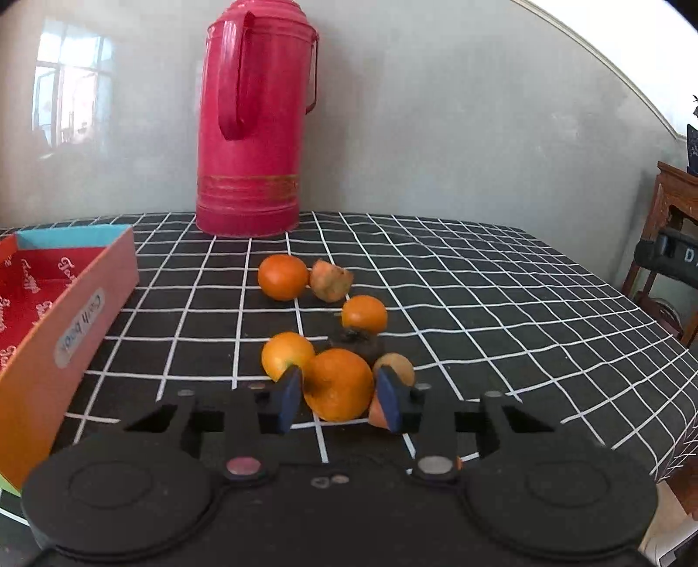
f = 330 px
Is pixel x=234, y=63 further back in the scene than pixel x=514, y=162? Write 1 for yes and 0 for no. 0
does pixel x=557, y=212 exceed 50 inches in distance from the camera
Write 1 for yes and 0 for no. 0
How far away does pixel x=407, y=197 sit from the point where this was shot? Use a full sentence. Seen from the camera, pixel x=407, y=197 lies at a depth of 22.3 inches.
Depth estimate for pixel x=418, y=341, please. Use a full sentence. Looking through the camera, pixel x=418, y=341 is about 9.6 inches away.
depth of pixel x=600, y=325
Use a full sentence. The camera sees pixel x=600, y=325 at a depth of 11.7 inches.
In this picture, how far from the camera is pixel x=514, y=259? Use a full sentence. Seen from the camera, pixel x=514, y=259 lies at a depth of 17.6 inches.
